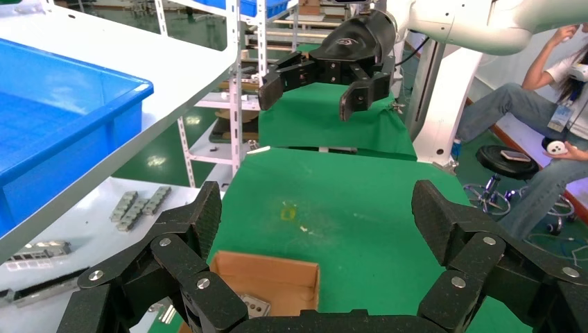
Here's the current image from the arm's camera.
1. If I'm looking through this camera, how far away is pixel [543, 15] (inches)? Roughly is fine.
About 19 in from the camera.
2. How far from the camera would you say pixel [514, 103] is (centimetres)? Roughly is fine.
199 cm or so.
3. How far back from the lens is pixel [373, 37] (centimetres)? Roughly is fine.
Pixel [373, 37] sits about 36 cm away.
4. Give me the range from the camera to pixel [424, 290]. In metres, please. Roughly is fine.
I'd say 0.55 m.
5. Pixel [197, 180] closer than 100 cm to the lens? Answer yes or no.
No.
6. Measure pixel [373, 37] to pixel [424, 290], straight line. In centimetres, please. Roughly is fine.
About 45 cm, straight-line.
